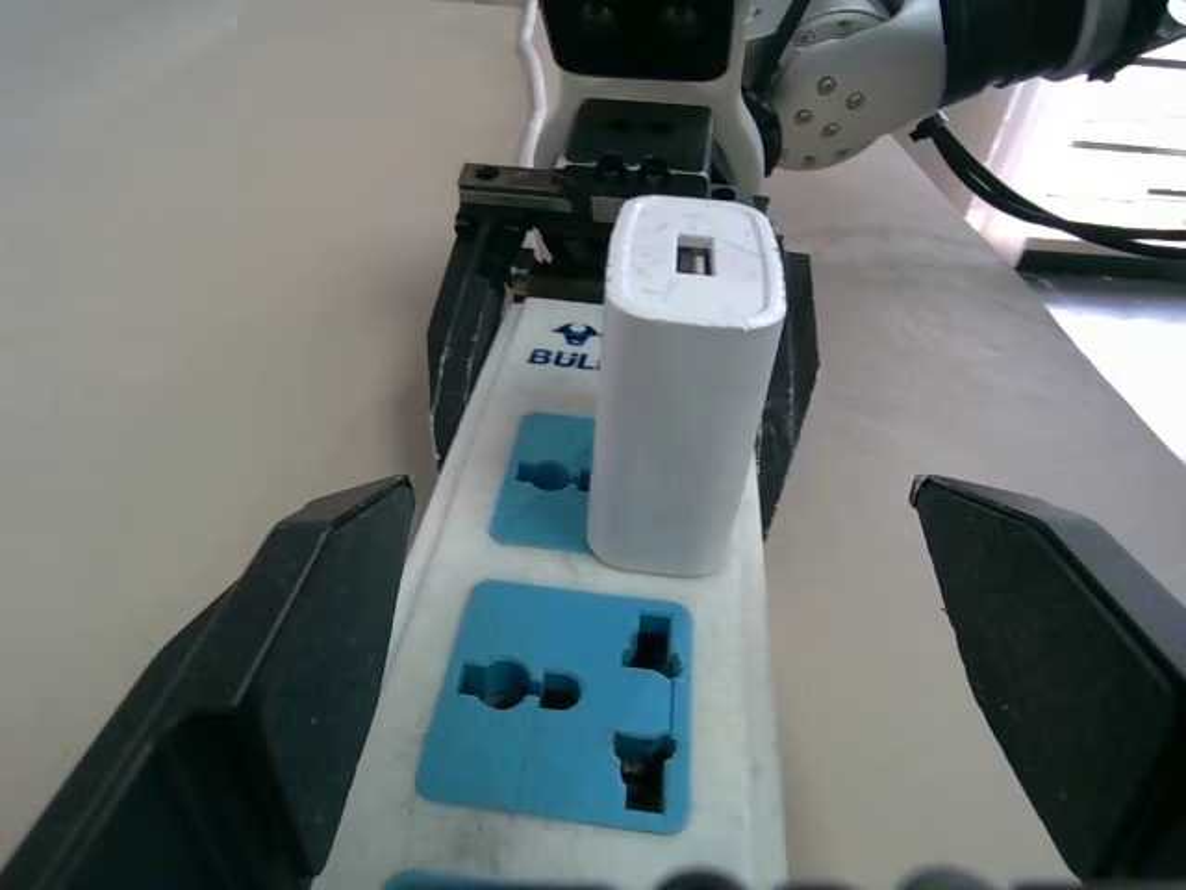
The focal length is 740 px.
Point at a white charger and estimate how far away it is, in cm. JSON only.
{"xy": [686, 381], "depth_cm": 10.3}
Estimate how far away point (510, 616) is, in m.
0.116
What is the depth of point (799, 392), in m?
0.167
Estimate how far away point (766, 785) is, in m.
0.102
